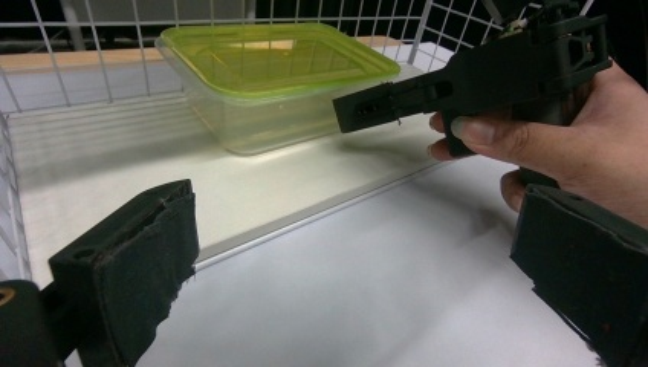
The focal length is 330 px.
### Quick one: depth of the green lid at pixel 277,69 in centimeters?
Approximately 28cm.

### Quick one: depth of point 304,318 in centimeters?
Approximately 16cm.

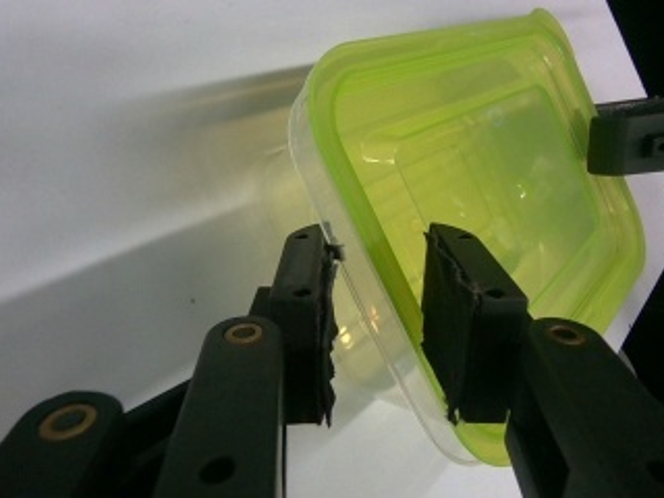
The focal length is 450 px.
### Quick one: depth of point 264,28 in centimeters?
Approximately 16cm.

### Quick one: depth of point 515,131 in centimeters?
Approximately 17cm.

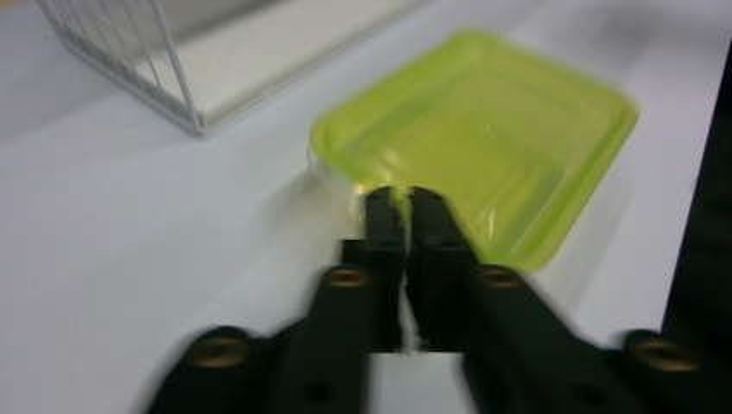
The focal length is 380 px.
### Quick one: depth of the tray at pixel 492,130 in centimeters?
Approximately 24cm.

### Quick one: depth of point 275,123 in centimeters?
Approximately 24cm.

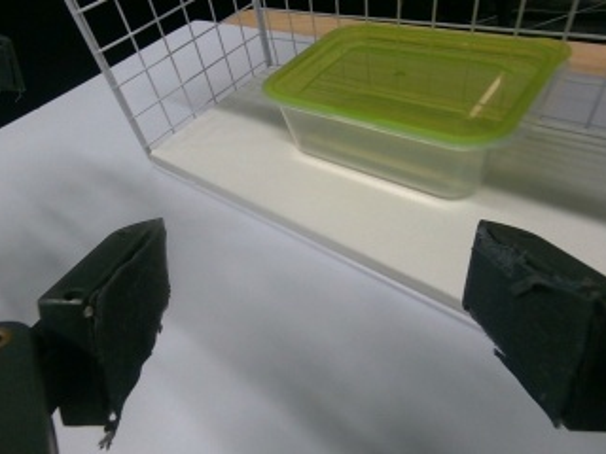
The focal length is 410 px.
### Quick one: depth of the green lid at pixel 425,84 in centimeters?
Approximately 28cm.

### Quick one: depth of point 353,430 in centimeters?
Approximately 17cm.

